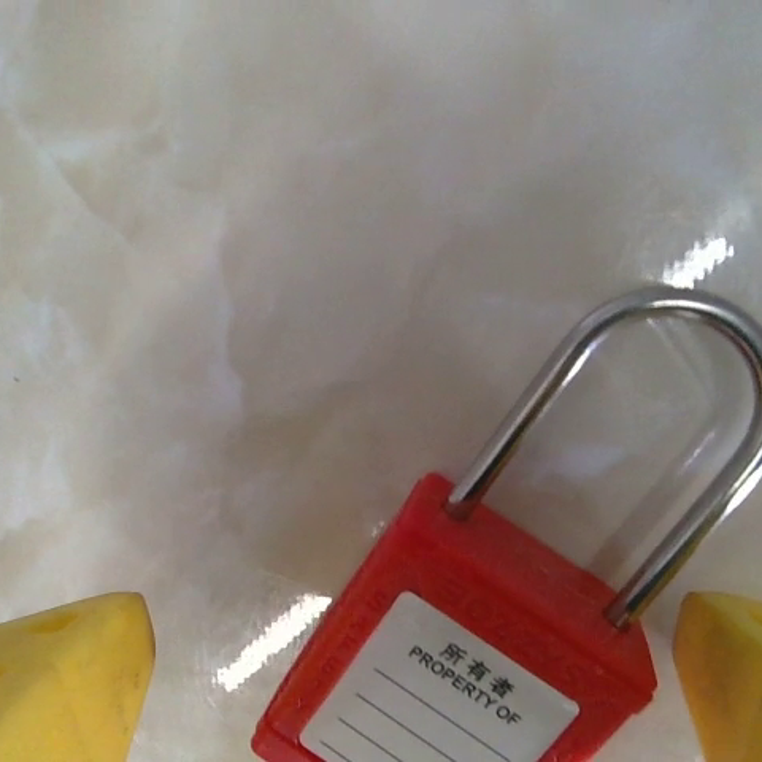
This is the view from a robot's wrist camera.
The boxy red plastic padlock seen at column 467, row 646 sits 0.014 metres from the gripper's fingertips.
